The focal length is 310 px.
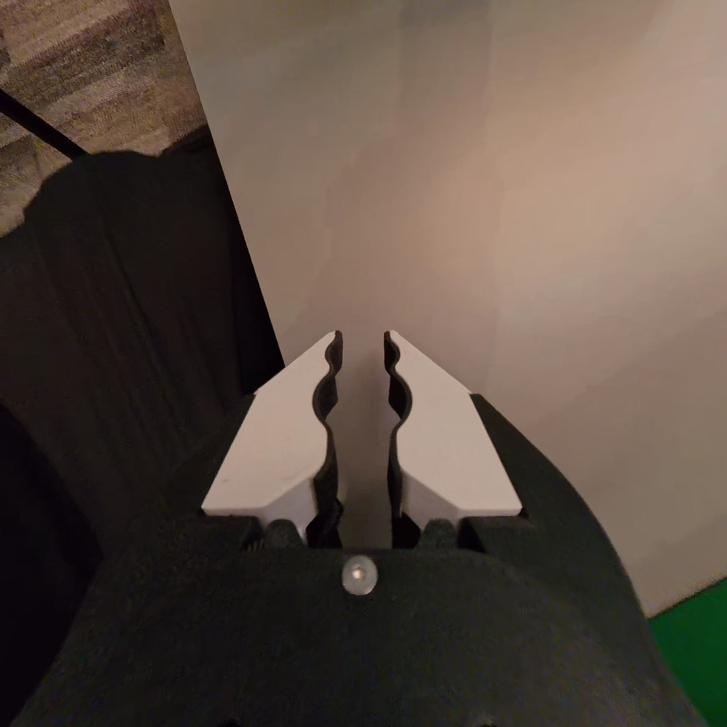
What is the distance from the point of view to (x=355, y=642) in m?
0.042

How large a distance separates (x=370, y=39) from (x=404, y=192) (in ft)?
0.319

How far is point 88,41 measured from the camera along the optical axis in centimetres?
100.7

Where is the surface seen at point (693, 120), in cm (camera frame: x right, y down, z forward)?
(17.1, -12.6, 15.9)

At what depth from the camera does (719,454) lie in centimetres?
15.0

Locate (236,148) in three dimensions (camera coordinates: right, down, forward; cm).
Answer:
(-7.9, -13.3, 19.0)

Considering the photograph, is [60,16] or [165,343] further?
[60,16]

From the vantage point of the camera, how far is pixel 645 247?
159 millimetres

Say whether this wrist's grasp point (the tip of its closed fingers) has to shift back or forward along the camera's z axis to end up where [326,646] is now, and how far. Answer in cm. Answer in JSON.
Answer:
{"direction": "back", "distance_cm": 11.1}

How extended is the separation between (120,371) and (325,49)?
0.236 metres

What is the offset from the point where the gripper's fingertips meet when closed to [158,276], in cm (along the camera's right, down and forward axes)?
(-13.4, -4.2, 4.7)

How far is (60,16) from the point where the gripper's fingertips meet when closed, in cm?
176.6

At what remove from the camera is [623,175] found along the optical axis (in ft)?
0.531

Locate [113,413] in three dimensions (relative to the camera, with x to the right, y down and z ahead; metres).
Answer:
(-0.157, 0.031, 0.192)

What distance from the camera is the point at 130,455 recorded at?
7.46 inches

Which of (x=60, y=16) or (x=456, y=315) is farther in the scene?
(x=60, y=16)

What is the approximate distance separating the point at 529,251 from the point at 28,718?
213 mm

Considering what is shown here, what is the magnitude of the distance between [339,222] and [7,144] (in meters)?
1.585

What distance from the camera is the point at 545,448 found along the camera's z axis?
0.161 meters

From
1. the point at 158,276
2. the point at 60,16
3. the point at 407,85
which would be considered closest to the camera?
the point at 407,85

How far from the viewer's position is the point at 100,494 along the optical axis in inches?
7.43

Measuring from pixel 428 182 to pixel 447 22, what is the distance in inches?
3.73

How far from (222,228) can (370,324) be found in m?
0.118

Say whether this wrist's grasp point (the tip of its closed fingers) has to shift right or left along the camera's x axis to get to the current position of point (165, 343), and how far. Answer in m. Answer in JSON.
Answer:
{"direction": "left", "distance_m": 0.126}

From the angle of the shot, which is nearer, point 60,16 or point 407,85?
point 407,85

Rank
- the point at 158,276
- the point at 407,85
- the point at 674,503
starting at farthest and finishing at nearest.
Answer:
the point at 158,276, the point at 407,85, the point at 674,503

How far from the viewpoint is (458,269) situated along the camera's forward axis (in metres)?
0.170
